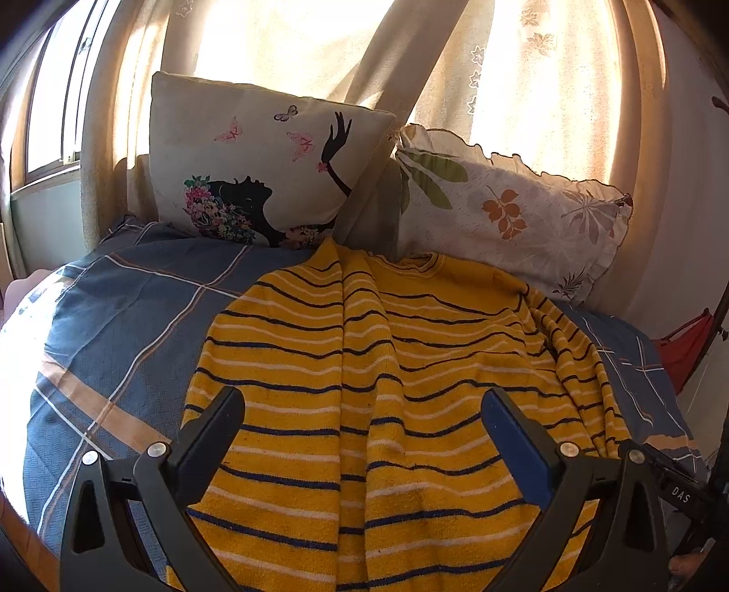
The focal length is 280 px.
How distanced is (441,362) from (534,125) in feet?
1.455

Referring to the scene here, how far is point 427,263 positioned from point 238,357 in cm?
32.3

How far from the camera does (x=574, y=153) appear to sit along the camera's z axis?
1.171 feet

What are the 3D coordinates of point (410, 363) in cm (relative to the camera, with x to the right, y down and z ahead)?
(4.7, 5.8, 27.4)

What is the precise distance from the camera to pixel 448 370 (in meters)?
0.256

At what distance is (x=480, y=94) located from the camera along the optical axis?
0.336 meters

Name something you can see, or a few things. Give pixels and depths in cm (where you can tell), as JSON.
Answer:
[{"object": "blue checked bedcover", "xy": [114, 319]}, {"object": "yellow sweater", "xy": [365, 374], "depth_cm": 24.4}]

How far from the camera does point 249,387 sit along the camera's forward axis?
0.696 ft

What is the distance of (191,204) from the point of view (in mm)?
361

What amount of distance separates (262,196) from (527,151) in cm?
44.6

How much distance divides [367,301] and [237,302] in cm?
14.3

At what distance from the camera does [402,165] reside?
37.8 centimetres

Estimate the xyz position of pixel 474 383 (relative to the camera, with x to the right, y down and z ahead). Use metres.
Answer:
(0.102, 0.071, 0.235)

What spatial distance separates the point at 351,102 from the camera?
0.346m

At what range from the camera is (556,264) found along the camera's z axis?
42.1 cm

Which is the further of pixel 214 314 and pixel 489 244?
pixel 489 244

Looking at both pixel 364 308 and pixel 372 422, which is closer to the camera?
pixel 372 422

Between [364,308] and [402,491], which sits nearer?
[402,491]
